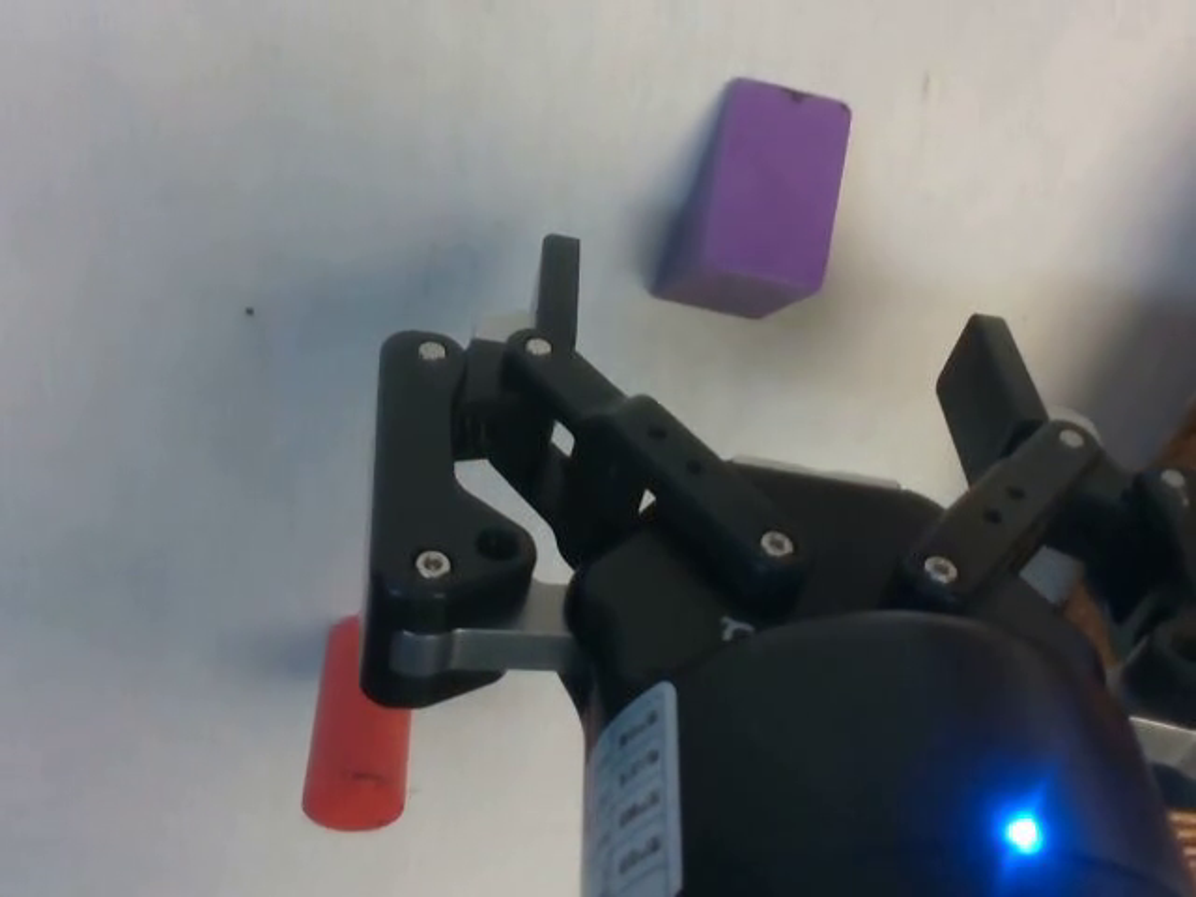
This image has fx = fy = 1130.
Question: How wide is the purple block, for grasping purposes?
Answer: 3.1 cm

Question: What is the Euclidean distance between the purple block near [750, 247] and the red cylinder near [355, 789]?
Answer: 18.8 cm

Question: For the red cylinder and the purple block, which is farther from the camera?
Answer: The red cylinder

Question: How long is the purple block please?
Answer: 5.4 cm

